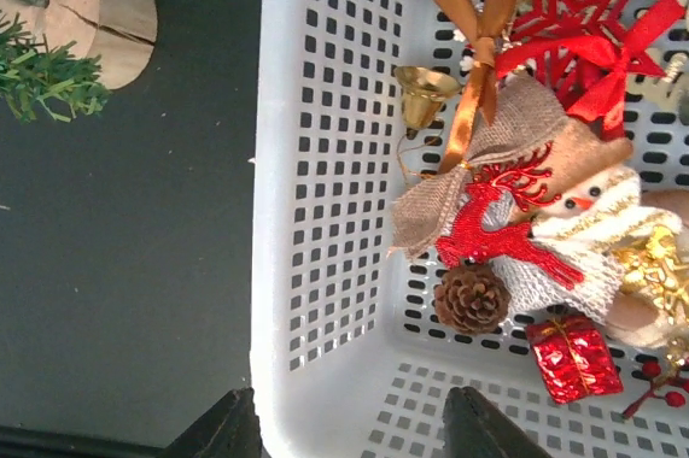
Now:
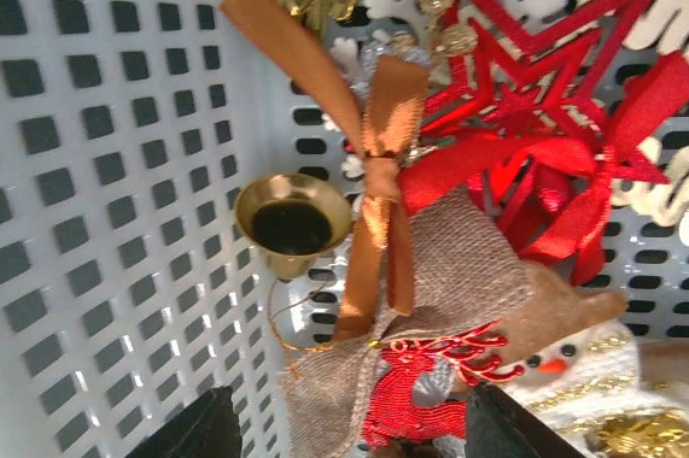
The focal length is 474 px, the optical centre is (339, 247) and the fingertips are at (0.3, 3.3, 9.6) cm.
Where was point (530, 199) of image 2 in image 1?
[575, 86]
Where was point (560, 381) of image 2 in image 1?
[586, 212]
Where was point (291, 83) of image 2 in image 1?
[438, 14]
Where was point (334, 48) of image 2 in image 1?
out of view
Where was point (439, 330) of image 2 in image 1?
[506, 154]
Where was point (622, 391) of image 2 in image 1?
[627, 213]
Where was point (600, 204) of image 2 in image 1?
[618, 81]
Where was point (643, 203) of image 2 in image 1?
[651, 93]
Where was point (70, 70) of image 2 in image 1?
out of view
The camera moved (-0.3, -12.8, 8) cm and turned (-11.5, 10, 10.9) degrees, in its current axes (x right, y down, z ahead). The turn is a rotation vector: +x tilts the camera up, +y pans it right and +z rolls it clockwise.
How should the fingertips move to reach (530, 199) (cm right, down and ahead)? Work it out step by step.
In image 1: (575, 86)
Lens distortion: small
With the camera's turn undone = (575, 86) rotated by (11.5, -10, -10.9) degrees = (453, -51)
Disparity in y = -51 − 199 = -250 px
Pixels from centre = -51 − 247 = -298 px
Depth = (focal length × move down − pixels from centre × move ahead) ÷ disparity = (474 × (-12.8) − (-298) × 8) ÷ (-250) = (-6067.2 − (-2384)) ÷ (-250) = -3683.2 ÷ (-250) = 14.7 cm
Right of the camera = (x − centre x) × depth ÷ focal length = (530 − 339) × 14.7 ÷ 474 = 5.9 cm
Down from the camera = (y − centre y) × depth ÷ focal length = (199 − 247) × 14.7 ÷ 474 = -1.5 cm
Offset = (right, down, depth) − fingertips = (5.9, -1.5, 14.7) − (0.3, 3.3, 9.6) = (5.6, -4.8, 5.1) cm
Between the fingers? no
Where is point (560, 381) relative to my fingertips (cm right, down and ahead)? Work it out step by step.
In image 1: (586, 212)
Lens distortion: small
With the camera's turn undone = (586, 212) rotated by (11.5, -10, -10.9) degrees = (478, 82)
Disparity in y = 82 − 381 = -299 px
Pixels from centre = 82 − 247 = -165 px
Depth = (focal length × move down − pixels from centre × move ahead) ÷ disparity = (474 × (-12.8) − (-165) × 8) ÷ (-299) = (-6067.2 − (-1320)) ÷ (-299) = -4747.2 ÷ (-299) = 15.9 cm
Right of the camera = (x − centre x) × depth ÷ focal length = (560 − 339) × 15.9 ÷ 474 = 7.4 cm
Down from the camera = (y − centre y) × depth ÷ focal length = (381 − 247) × 15.9 ÷ 474 = 4.5 cm
Offset = (right, down, depth) − fingertips = (7.4, 4.5, 15.9) − (0.3, 3.3, 9.6) = (7.1, 1.2, 6.3) cm
Between the fingers? no
